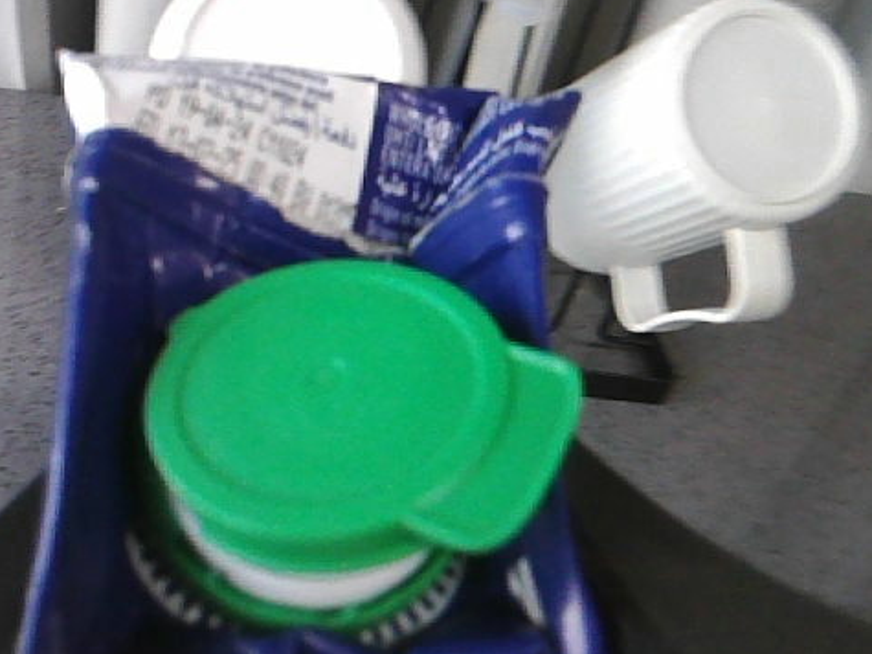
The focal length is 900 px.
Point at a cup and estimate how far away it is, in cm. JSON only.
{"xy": [720, 131], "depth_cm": 28.3}
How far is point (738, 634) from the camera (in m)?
0.065
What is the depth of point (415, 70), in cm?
27.4
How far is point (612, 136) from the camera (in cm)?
30.3
